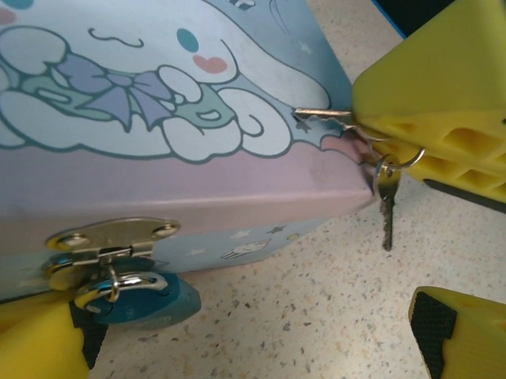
Lining the jaws up with the pale blue cartoon box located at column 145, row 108 requires a translation of 0.02 m left and 0.06 m up.
Measured left/right from the fingertips, the key located at column 387, row 178 sits 0.04 m right.
In this camera frame, the fingers aim at the key located at column 387, row 178 once they move up.
